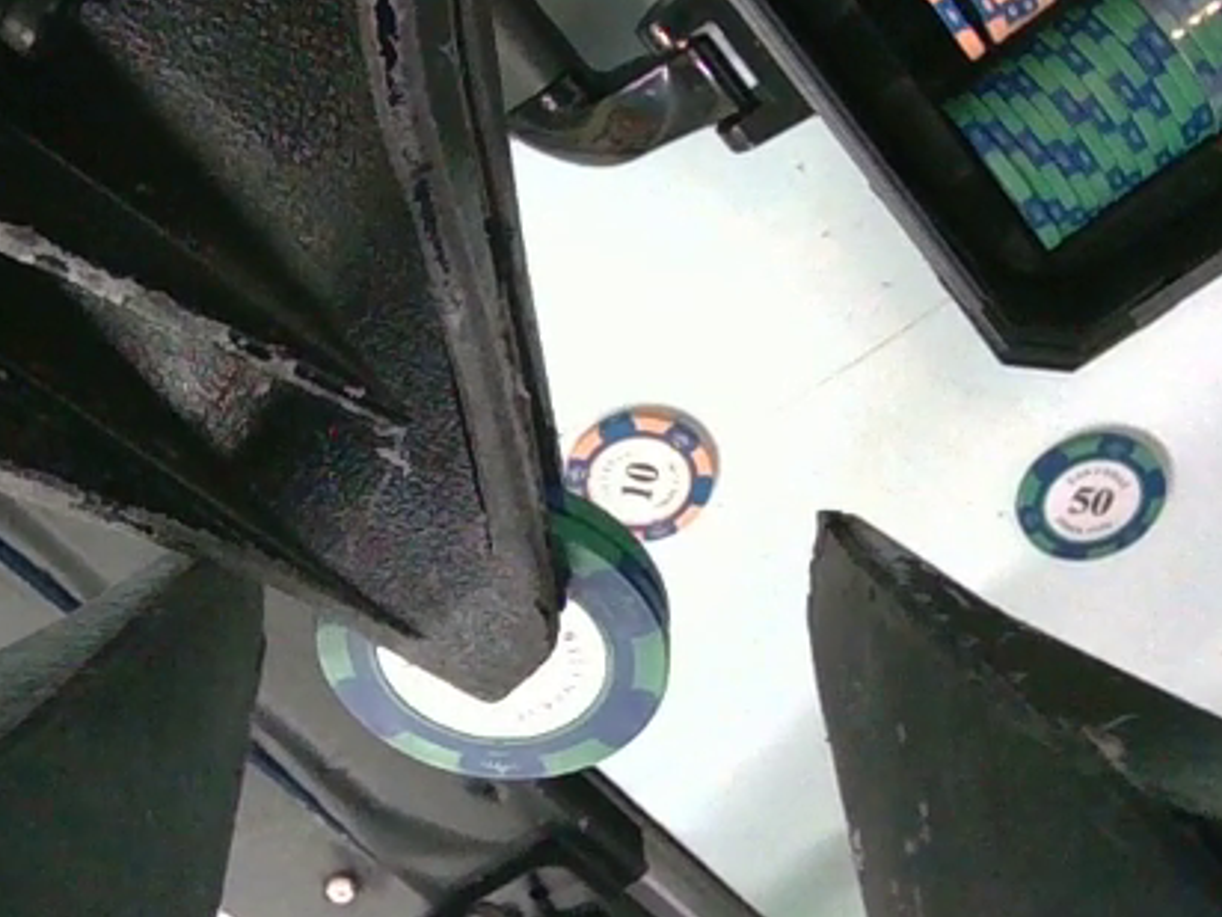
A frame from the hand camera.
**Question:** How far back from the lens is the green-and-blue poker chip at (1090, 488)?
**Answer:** Approx. 34.9 cm

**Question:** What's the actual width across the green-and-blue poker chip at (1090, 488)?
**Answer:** Approx. 4.2 cm

